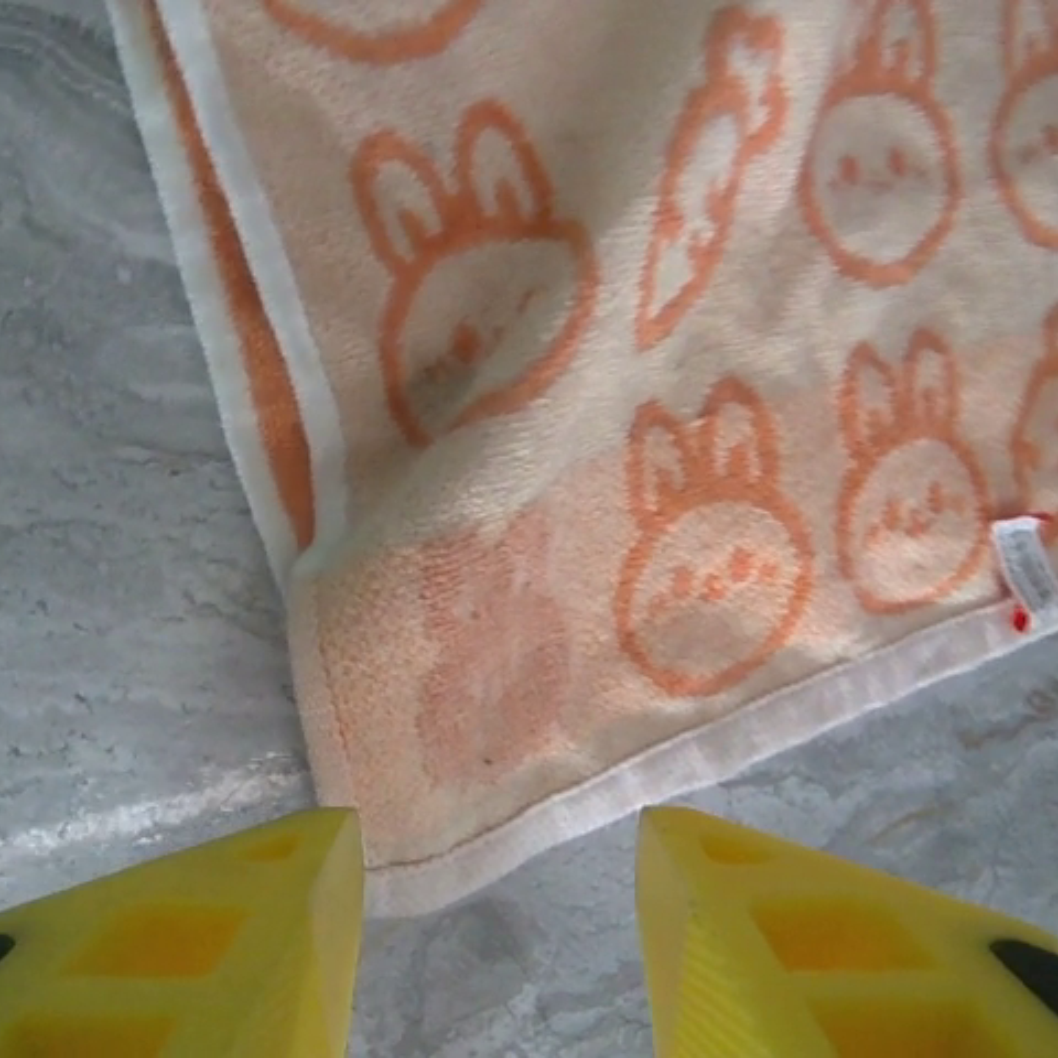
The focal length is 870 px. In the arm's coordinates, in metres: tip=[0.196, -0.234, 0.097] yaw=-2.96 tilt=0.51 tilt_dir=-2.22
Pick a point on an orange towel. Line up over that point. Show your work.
Orange towel: pixel (655, 347)
Where the gripper would land: (360, 694)
Offset right in the image ≈ 0.065 m
Offset up in the image ≈ 0.063 m
Image right, in the arm's axes = (cos(yaw), sin(yaw)) = (cos(-2.96), sin(-2.96)) = (-0.984, -0.181)
Image up, in the arm's axes = (-sin(yaw), cos(yaw)) = (0.181, -0.984)
Move = offset right * image right + offset up * image up = 0.065 * (-0.984, -0.181) + 0.063 * (0.181, -0.984) = (-0.053, -0.074) m
Target = tip + move = (0.196, -0.234) + (-0.053, -0.074) = (0.143, -0.308) m
Length of the move = sqrt((-0.053)^2 + (-0.074)^2) = 0.091 m
Lined up before moving (within 0.02 m)? 0.091 >= 0.02, so no
